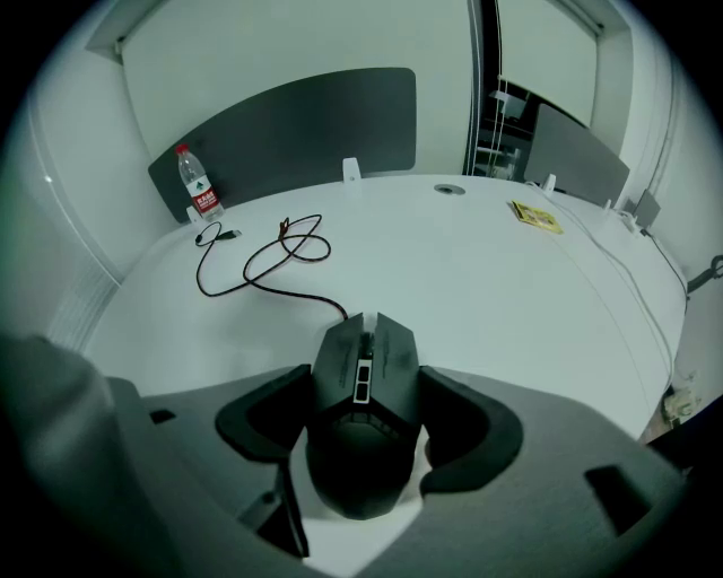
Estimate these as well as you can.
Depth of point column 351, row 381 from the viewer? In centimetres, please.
8.8 cm
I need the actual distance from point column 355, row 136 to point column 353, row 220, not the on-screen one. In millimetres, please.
235 mm
